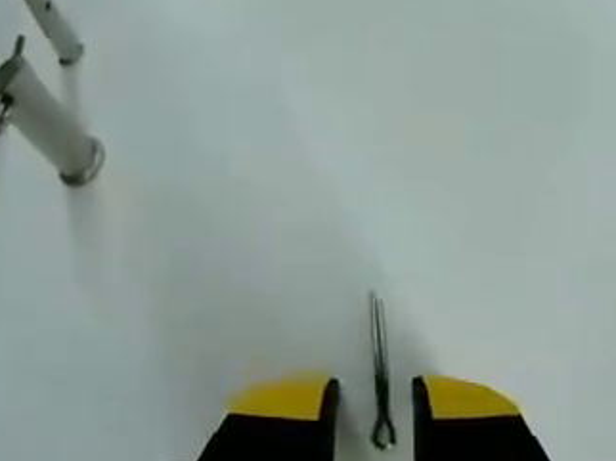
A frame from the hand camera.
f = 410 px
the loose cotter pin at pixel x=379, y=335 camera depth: 131 mm.
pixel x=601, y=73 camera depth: 164 mm.
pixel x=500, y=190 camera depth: 146 mm.
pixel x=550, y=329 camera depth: 125 mm.
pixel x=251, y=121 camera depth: 167 mm.
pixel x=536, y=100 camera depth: 160 mm.
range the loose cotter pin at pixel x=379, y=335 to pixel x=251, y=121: 101 mm.
